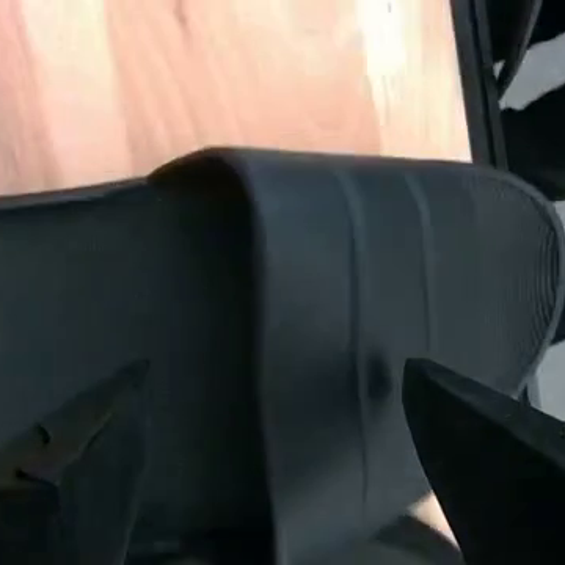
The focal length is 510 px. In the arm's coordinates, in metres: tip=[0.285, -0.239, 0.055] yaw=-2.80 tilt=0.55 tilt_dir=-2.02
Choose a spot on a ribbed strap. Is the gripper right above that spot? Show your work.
Ribbed strap: at (386, 314)
Where the gripper would land: (280, 377)
Offset right in the image ≈ 0.028 m
Offset up in the image ≈ 0.013 m
Image right, in the arm's axes = (cos(yaw), sin(yaw)) = (cos(-2.80), sin(-2.80)) = (-0.942, -0.335)
Image up, in the arm's axes = (-sin(yaw), cos(yaw)) = (0.335, -0.942)
Move = offset right × image right + offset up × image up = 0.028 × (-0.942, -0.335) + 0.013 × (0.335, -0.942) = (-0.022, -0.022) m
Target = tip + move = (0.285, -0.239) + (-0.022, -0.022) = (0.263, -0.261) m
Distance to move = √((-0.022)² + (-0.022)²) = 0.031 m
Lined up (within 0.02 m)? 0.031 ≥ 0.02, so no
